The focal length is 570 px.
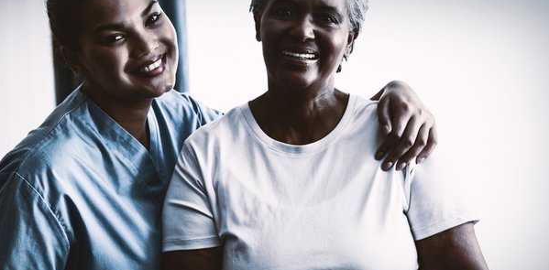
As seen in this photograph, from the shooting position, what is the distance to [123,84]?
1.16 metres

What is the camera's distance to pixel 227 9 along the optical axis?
2.01 meters

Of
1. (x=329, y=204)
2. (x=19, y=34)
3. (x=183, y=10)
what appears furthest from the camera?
(x=19, y=34)

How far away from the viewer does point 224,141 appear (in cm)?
115

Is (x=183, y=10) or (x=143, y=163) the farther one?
(x=183, y=10)

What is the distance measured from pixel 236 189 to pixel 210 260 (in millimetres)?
149

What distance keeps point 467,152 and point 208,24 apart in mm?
1009

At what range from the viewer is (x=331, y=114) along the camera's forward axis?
3.85ft

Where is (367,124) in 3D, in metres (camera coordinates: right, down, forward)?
(0.18, -0.02, 1.14)

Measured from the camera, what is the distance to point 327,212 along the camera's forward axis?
1057mm

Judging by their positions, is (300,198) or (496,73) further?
(496,73)

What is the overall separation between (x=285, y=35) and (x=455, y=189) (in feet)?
1.42

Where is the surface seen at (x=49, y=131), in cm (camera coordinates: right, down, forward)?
(-44, -1, 112)

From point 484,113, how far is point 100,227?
4.53 feet

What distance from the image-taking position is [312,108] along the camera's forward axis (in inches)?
46.3

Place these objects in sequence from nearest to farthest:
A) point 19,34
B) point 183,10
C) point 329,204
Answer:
point 329,204 → point 183,10 → point 19,34

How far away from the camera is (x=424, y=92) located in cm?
197

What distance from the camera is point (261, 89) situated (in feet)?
6.83

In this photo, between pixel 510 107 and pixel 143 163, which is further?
pixel 510 107

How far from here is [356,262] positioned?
1035mm

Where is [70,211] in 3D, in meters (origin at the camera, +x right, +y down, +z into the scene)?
(-0.39, 0.15, 1.08)

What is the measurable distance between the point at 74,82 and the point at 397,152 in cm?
145

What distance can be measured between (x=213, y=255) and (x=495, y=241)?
4.25 ft
